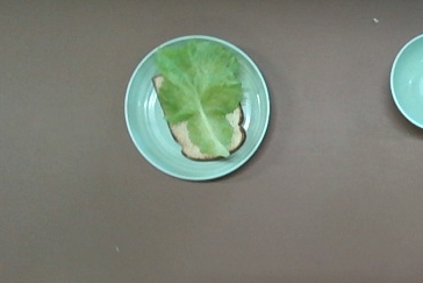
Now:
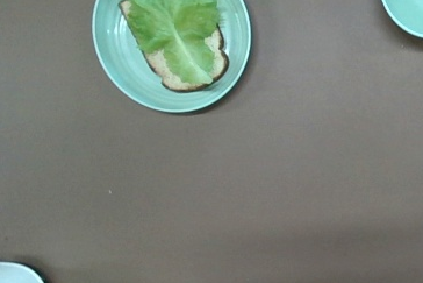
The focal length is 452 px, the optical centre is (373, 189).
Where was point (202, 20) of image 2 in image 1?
[226, 98]
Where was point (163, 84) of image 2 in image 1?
[182, 152]
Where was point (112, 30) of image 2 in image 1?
[142, 101]
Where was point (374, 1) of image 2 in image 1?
[385, 92]
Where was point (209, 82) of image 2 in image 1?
[226, 154]
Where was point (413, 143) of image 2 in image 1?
[412, 225]
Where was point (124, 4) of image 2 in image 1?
[157, 79]
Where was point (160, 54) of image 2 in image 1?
[184, 125]
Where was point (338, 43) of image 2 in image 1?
[349, 127]
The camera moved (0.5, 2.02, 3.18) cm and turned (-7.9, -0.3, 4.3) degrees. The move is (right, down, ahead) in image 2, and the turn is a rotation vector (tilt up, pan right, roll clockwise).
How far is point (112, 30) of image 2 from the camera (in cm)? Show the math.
Match in image 1: (142, 101)
Lens distortion: small
Without the rotation = (142, 101) rotated by (7.9, 0.3, -4.3) degrees = (129, 53)
Shift in y = 53 - 30 = 23 px
Pixels from centre = 53 - 189 = -136 px
Depth = (focal length * move down - pixels from centre * move ahead) / shift = (452 * 2.02 - (-136) * 3.18) / 23 = (913.04 - (-432.48)) / 23 = 1345.52 / 23 = 58.5 cm
